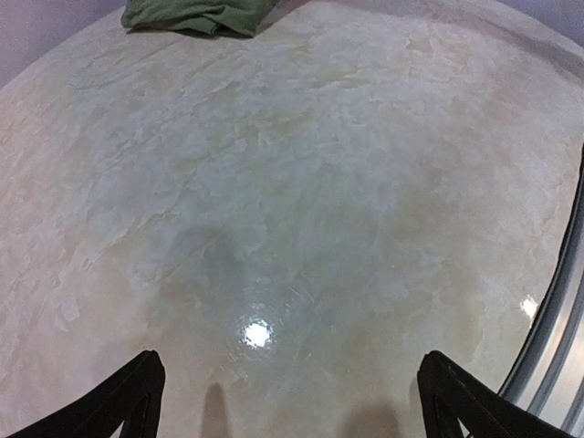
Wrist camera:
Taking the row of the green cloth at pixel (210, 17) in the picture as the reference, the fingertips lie below it.
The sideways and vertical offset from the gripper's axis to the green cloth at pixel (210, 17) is 9.0 cm to the left and 16.4 cm up.
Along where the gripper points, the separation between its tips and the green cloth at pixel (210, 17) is 29.4 cm.
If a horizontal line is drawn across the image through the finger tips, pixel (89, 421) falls below it.
